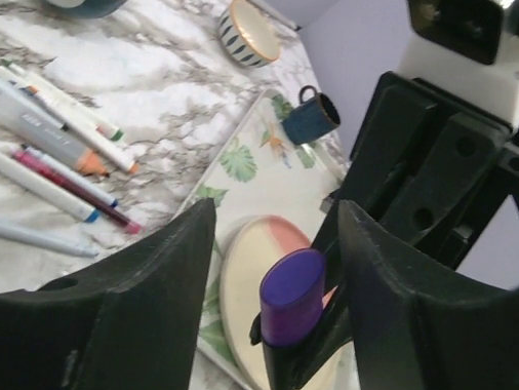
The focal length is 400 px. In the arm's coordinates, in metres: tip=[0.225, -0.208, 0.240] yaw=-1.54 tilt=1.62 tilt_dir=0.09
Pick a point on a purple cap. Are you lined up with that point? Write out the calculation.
Purple cap: pixel (292, 286)
Spot straight below the gripper: (8, 347)
Offset right in the image ≈ 0.006 m
Offset up in the image ≈ -0.028 m (as if seen from straight overhead; perspective puts the point's pixel above the landing spot)
Image right, in the arm's axes = (cos(yaw), sin(yaw)) = (cos(-1.54), sin(-1.54)) = (0.031, -1.000)
Image up, in the arm's axes = (-sin(yaw), cos(yaw)) = (1.000, 0.031)
Move = offset right * image right + offset up * image up = 0.006 * (0.031, -1.000) + (-0.028) * (1.000, 0.031) = (-0.028, -0.007) m
Goal = tip + move = (0.225, -0.208) + (-0.028, -0.007) = (0.197, -0.215) m
Distance to move = sqrt((-0.028)^2 + (-0.007)^2) = 0.029 m
Lined up (within 0.02 m)? 0.029 >= 0.02, so no
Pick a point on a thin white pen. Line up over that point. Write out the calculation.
Thin white pen: pixel (11, 232)
Spot straight below the gripper: (8, 347)
Offset right in the image ≈ -0.033 m
Offset up in the image ≈ 0.066 m
Image right, in the arm's axes = (cos(yaw), sin(yaw)) = (cos(-1.54), sin(-1.54)) = (0.031, -1.000)
Image up, in the arm's axes = (-sin(yaw), cos(yaw)) = (1.000, 0.031)
Move = offset right * image right + offset up * image up = -0.033 * (0.031, -1.000) + 0.066 * (1.000, 0.031) = (0.065, 0.035) m
Goal = tip + move = (0.225, -0.208) + (0.065, 0.035) = (0.290, -0.173) m
Distance to move = sqrt(0.065^2 + 0.035^2) = 0.074 m
Lined up before the move (within 0.02 m)? 0.074 >= 0.02, so no
